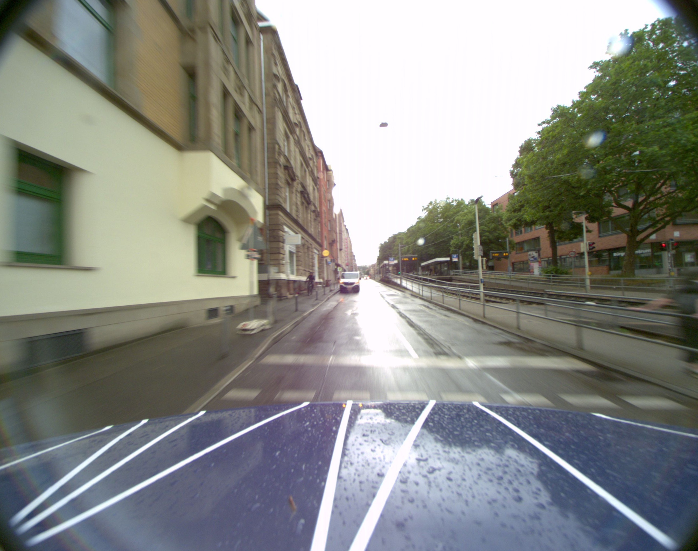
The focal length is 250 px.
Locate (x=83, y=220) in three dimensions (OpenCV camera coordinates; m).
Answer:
(-4.68, -1.02, 4.30)

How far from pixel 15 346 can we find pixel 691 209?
3438 centimetres

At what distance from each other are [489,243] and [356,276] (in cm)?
2629

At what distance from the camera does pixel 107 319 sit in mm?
4568

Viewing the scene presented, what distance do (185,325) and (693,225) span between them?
42512 mm

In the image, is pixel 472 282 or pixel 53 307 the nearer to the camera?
pixel 53 307

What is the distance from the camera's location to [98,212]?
4.52 meters

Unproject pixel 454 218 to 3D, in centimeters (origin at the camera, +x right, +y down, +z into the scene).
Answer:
(2194, -1262, 5151)

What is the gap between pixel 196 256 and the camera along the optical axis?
7712 mm

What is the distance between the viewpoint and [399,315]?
417 inches

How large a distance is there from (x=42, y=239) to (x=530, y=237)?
5515 centimetres

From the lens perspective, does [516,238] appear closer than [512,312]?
No

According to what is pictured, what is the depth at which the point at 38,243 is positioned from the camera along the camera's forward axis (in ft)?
13.1

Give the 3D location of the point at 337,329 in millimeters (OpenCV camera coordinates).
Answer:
(-406, 1617, 7652)

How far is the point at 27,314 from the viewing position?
3.53 meters

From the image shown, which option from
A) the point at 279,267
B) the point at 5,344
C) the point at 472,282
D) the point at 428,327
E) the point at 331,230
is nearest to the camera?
the point at 5,344

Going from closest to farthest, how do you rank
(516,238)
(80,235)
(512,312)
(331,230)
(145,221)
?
(80,235)
(145,221)
(512,312)
(331,230)
(516,238)

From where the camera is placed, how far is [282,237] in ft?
48.2

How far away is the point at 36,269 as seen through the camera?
3.87 meters

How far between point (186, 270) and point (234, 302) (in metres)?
2.51

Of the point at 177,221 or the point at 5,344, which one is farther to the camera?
the point at 177,221

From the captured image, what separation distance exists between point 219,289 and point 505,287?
77.0ft

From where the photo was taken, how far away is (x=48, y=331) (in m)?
3.67
